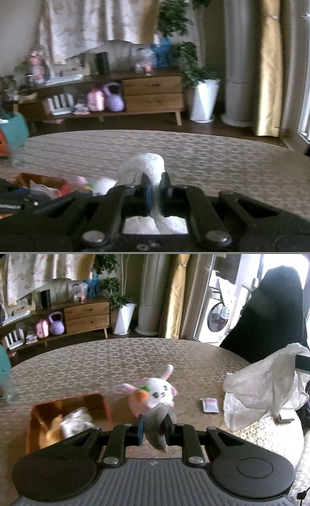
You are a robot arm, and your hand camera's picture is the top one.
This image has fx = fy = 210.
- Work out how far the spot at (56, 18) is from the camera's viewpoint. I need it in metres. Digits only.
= 1.70
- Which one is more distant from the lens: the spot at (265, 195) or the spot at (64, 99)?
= spot at (64, 99)
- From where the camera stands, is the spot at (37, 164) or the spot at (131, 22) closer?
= spot at (37, 164)
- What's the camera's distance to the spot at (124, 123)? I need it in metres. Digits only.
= 1.94
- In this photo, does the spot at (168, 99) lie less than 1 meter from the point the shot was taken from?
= No.
